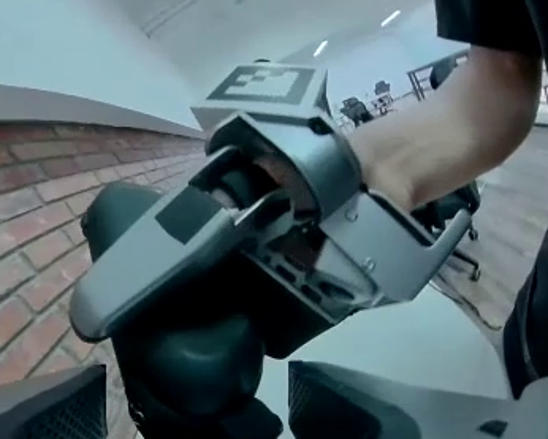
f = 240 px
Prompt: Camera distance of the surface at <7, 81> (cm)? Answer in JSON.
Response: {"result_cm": 22.0}

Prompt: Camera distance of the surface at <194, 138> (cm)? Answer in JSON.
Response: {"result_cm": 229.9}

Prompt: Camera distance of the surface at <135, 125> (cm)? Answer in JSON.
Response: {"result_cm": 89.5}

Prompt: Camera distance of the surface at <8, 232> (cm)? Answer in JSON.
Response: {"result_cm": 24.9}

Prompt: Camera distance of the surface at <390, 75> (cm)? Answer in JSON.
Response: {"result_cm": 424.1}

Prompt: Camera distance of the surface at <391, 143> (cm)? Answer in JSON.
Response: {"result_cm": 14.3}

